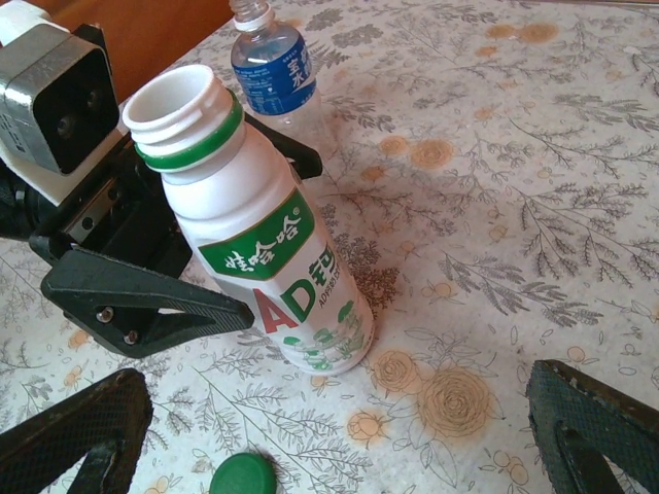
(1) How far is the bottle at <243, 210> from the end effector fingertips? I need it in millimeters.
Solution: 84 mm
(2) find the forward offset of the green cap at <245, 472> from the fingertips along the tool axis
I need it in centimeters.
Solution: 8.2 cm
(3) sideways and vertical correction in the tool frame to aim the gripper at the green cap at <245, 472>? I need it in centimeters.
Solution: 5.4 cm to the left, 15.6 cm down
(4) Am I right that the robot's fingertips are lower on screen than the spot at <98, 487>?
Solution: no
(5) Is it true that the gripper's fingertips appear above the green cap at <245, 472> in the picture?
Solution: yes
